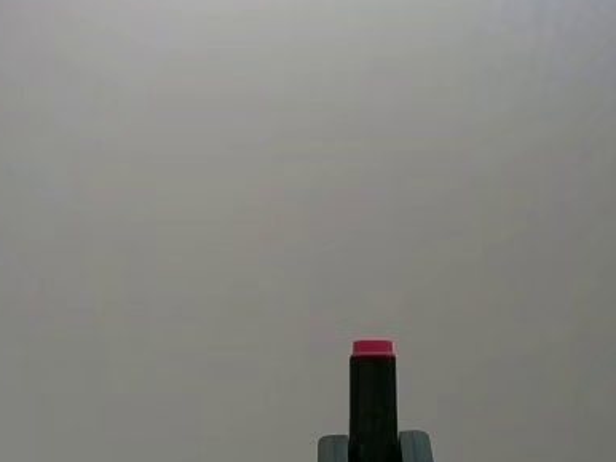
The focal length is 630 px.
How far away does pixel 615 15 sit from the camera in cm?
37.5

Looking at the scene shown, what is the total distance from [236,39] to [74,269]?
0.714 ft

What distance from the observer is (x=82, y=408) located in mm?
479

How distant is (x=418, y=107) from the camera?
41.8 centimetres

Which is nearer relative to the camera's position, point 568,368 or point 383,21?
point 568,368

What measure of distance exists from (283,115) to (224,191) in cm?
6.9

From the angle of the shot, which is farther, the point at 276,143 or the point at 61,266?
the point at 61,266

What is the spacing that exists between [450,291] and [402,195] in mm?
71

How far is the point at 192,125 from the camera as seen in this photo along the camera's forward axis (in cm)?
48.6

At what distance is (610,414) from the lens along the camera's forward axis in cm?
33.9

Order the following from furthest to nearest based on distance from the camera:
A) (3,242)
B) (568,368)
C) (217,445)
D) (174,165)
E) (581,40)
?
(3,242)
(174,165)
(217,445)
(581,40)
(568,368)

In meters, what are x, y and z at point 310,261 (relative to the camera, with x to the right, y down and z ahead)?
(0.002, 0.021, 0.429)

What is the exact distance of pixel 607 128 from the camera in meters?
0.367

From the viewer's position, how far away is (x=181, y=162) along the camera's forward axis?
484mm

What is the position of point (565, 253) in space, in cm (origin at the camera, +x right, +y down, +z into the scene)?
(15.4, 1.3, 36.5)

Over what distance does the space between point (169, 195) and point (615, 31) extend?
324 millimetres

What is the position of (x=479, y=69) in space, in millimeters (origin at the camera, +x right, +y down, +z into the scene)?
(111, -104, 405)

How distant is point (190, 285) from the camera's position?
1.517 ft

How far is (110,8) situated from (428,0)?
10.52 inches

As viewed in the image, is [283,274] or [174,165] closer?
[283,274]

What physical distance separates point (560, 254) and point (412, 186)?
0.104 meters

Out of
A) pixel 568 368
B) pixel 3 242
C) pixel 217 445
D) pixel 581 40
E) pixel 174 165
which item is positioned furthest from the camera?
pixel 3 242

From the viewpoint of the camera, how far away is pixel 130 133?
0.507 meters
